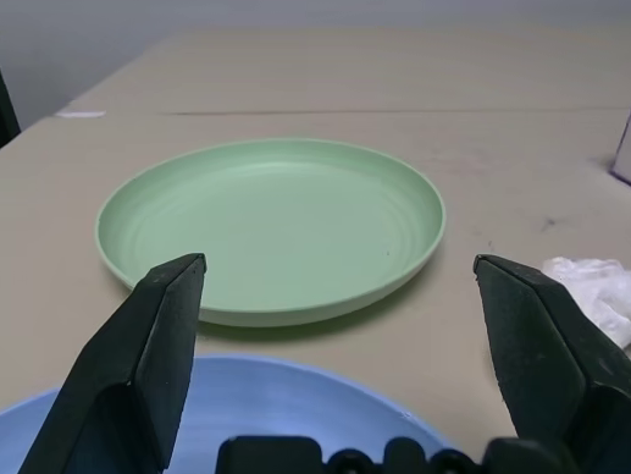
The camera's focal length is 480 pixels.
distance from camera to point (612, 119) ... 46 centimetres
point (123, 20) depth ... 132 centimetres
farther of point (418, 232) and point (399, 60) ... Point (399, 60)
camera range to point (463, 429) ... 17 centimetres
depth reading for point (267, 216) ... 30 centimetres
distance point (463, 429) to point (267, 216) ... 17 centimetres
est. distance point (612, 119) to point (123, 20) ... 128 centimetres
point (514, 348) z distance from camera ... 10 centimetres
